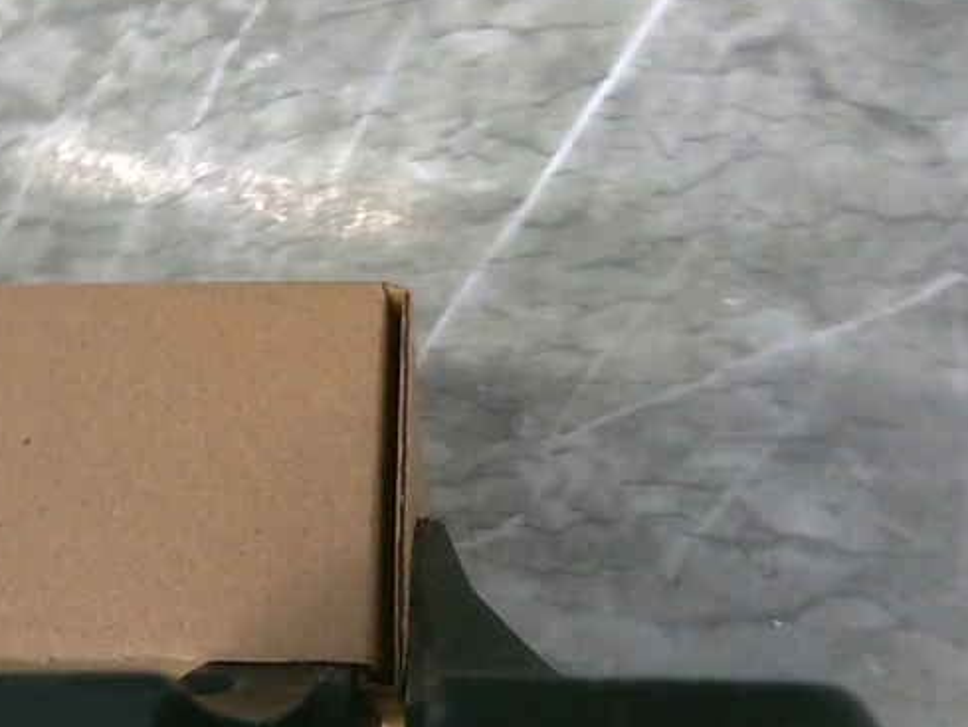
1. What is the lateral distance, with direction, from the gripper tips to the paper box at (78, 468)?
Left: 39 mm
